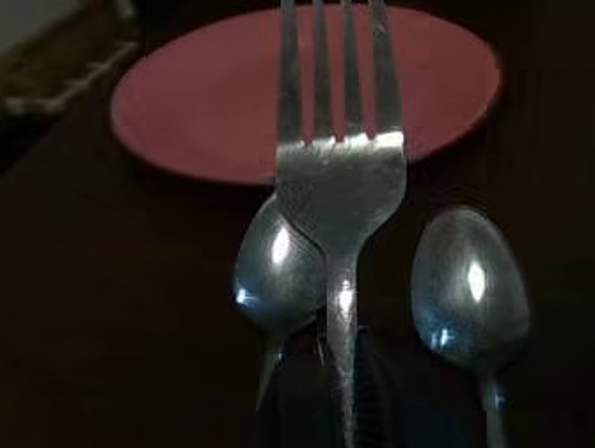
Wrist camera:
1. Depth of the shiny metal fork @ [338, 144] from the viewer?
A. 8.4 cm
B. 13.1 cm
B. 13.1 cm
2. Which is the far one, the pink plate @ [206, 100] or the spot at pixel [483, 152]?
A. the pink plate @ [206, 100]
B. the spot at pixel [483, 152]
A. the pink plate @ [206, 100]
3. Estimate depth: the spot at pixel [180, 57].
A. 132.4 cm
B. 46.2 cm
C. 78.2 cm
B. 46.2 cm
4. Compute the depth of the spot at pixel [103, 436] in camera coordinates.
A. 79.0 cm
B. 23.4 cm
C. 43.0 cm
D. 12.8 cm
B. 23.4 cm
